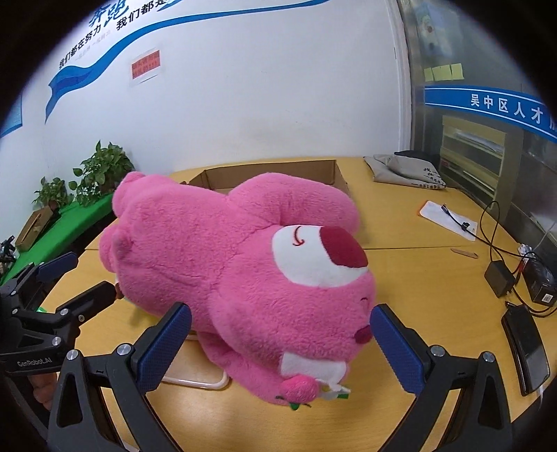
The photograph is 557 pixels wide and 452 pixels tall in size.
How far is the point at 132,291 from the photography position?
0.158 m

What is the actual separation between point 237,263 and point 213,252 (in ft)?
0.072

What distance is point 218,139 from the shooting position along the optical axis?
1.015m

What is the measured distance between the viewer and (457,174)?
2.104 feet

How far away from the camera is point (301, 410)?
0.173 meters

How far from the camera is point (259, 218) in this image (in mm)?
176

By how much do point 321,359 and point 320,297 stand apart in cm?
4.3

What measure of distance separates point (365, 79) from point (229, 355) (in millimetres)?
1168

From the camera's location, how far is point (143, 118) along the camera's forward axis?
92.9 cm

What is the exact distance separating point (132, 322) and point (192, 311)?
226 mm

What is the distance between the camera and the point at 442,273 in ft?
1.002

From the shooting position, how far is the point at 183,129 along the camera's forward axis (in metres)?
0.979

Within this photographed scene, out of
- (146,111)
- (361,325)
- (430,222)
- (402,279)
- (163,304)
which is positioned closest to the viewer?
(361,325)

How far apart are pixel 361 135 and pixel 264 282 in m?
1.061

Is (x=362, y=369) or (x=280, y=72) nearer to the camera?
(x=362, y=369)

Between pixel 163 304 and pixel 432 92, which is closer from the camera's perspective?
pixel 163 304

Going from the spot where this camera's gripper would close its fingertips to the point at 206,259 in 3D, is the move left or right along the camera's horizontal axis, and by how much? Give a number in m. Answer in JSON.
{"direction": "left", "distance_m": 0.058}

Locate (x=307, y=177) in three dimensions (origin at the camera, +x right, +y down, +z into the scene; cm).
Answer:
(8.6, -19.8, 64.3)

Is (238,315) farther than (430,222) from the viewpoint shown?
No

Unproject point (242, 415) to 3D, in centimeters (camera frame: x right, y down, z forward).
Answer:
(-3.9, 18.5, 17.1)

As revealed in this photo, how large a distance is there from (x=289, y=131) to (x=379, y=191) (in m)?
0.587

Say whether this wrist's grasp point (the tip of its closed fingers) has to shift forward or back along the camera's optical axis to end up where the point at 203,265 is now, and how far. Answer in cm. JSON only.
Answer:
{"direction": "forward", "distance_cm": 3.1}

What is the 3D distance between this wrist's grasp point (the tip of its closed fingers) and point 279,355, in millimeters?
39

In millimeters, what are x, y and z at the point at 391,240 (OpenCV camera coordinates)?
(231, -2, 403)

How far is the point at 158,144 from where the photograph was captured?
1030 mm

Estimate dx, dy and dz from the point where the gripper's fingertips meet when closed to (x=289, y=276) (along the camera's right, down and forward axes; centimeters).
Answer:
(0.6, -1.3, 1.7)

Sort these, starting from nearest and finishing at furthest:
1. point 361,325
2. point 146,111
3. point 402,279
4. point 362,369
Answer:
1. point 361,325
2. point 362,369
3. point 402,279
4. point 146,111
